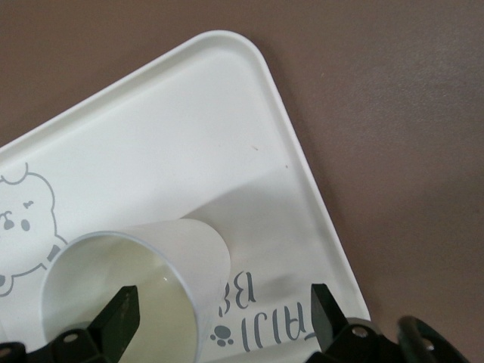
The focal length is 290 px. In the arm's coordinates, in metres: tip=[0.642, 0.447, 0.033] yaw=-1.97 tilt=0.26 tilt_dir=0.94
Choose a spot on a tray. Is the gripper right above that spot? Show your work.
Tray: at (189, 128)
Where the gripper would land: (224, 289)
Error right in the image ≈ -0.032 m
Error up in the image ≈ 0.093 m
Image right, in the arm's axes = (cos(yaw), sin(yaw)) = (cos(-1.97), sin(-1.97)) = (-0.389, -0.921)
Image up, in the arm's axes = (-sin(yaw), cos(yaw)) = (0.921, -0.389)
Move = error right · image right + error up · image up = -0.032 · (-0.389, -0.921) + 0.093 · (0.921, -0.389) = (0.098, -0.007) m
Goal = tip + move = (0.642, 0.447) + (0.098, -0.007) = (0.740, 0.440) m
Length of the move = √(0.098² + (-0.007)²) = 0.098 m
Lined up (within 0.02 m)? 0.098 ≥ 0.02, so no
